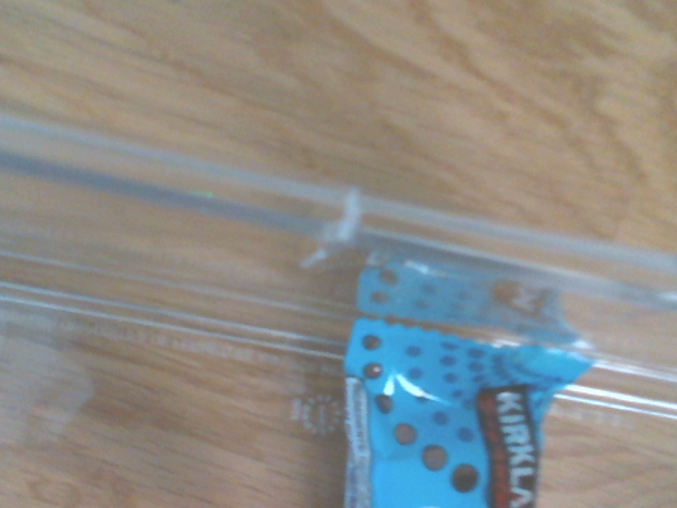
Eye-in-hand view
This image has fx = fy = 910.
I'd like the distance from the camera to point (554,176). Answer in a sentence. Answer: The camera sees point (554,176) at a depth of 18.4 cm.
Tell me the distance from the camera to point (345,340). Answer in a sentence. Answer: The picture puts point (345,340) at a depth of 17.3 cm.
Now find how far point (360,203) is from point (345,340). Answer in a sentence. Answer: The segment joining point (345,340) and point (360,203) has a length of 2.6 cm.
